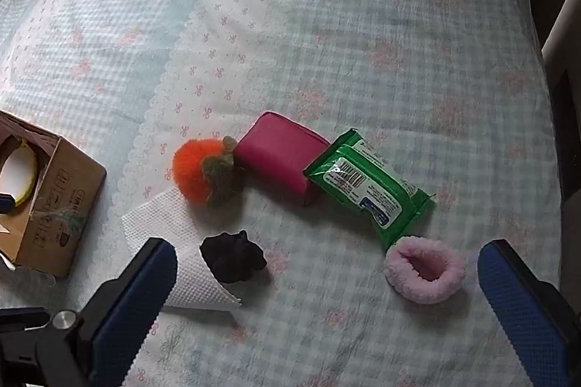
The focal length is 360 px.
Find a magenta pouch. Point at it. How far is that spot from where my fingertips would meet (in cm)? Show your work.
Where the fingertips would meet: pixel (327, 240), depth ≈ 12.9 cm
Magenta pouch: pixel (276, 149), depth ≈ 36.8 cm
Ahead = object depth − fingertip depth = 36.8 − 12.9 = 23.9 cm
Right of the fingertips ≈ -5.1 cm
Down from the fingertips ≈ -2.9 cm
Distance = √(ahead² + right² + down²) = √(23.9² + (-5.1)² + (-2.9)²) = 24.6 cm
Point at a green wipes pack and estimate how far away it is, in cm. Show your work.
Location: (347, 170)
Opposite edges: (326, 149), (411, 225)
Size in pixels = √((411 − 326)² + (225 − 149)²) = 114 px
Real size ≈ 11.1 cm
Distance = focal length × real size / size in pixels = 360 × 11.1 / 114 = 35.1 cm
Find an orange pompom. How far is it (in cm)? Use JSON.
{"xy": [188, 156], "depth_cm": 35.9}
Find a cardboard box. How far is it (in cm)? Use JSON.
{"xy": [38, 236], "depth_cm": 31.4}
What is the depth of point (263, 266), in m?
0.336
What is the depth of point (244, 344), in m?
0.316
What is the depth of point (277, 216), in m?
0.378
